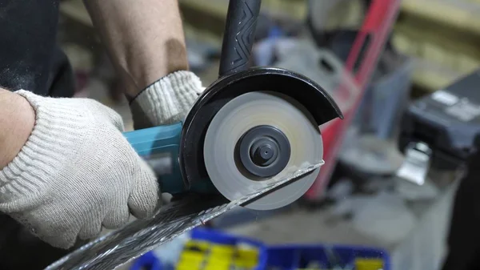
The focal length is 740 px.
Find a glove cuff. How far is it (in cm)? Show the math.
Position in the image: (166, 100)
Edge pixels: (134, 121), (199, 78)
Span in pixels = sqrt((199 - 134)**2 + (121 - 78)**2) = 78 px
True span ~ 9.8 cm
Distance from the camera = focal length * true span / span in pixels = 740 * 9.8 / 78 = 93.0 cm
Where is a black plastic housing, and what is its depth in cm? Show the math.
Position in the image: (235, 90)
Edge pixels: (181, 138), (310, 80)
Span in pixels = sqrt((310 - 181)**2 + (138 - 80)**2) = 141 px
True span ~ 13.9 cm
Distance from the camera = focal length * true span / span in pixels = 740 * 13.9 / 141 = 73.0 cm
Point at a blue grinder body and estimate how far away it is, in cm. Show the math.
Position in the image: (168, 154)
Edge pixels: (142, 129), (202, 192)
Span in pixels = sqrt((202 - 142)**2 + (192 - 129)**2) = 87 px
True span ~ 9.4 cm
Distance from the camera = focal length * true span / span in pixels = 740 * 9.4 / 87 = 80.0 cm
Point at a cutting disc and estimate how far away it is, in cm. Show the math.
Position in the image: (254, 118)
Edge pixels: (205, 165), (317, 128)
Span in pixels = sqrt((317 - 205)**2 + (165 - 128)**2) = 118 px
True span ~ 11.7 cm
Distance from the camera = focal length * true span / span in pixels = 740 * 11.7 / 118 = 73.4 cm
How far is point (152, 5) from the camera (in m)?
0.956
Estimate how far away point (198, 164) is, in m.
0.741
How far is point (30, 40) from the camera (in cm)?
84.8
